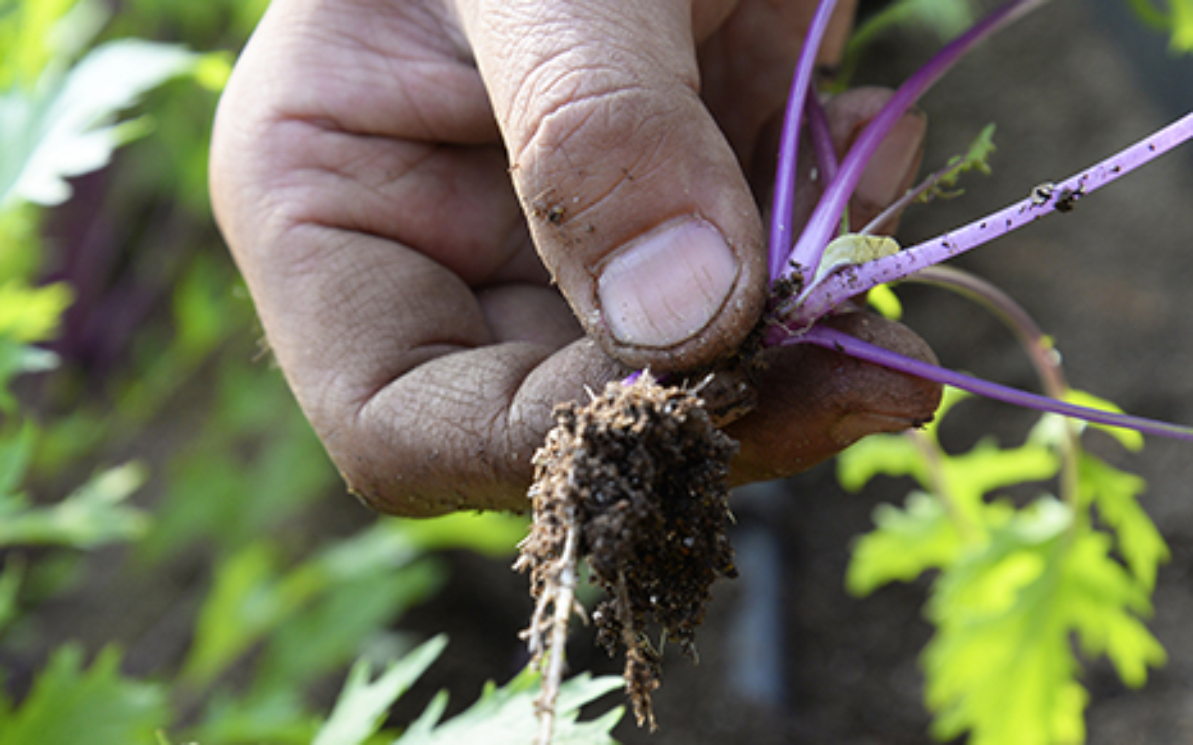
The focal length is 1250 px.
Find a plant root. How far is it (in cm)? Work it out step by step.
Position in the image: (628, 528)
Edge pixels: (549, 741), (654, 380)
Size in pixels = sqrt((654 - 549)**2 + (741 - 380)**2) = 376 px
True size ~ 4.6 cm
Distance = focal length * true size / size in pixels = 1250 * 4.6 / 376 = 15.3 cm
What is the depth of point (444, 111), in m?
0.201
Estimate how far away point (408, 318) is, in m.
0.188
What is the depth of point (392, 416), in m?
0.178
